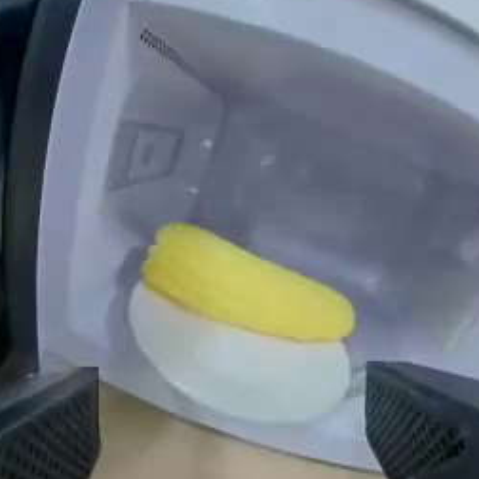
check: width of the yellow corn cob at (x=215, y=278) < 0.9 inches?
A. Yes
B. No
B

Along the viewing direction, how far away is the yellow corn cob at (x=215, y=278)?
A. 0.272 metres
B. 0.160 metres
B

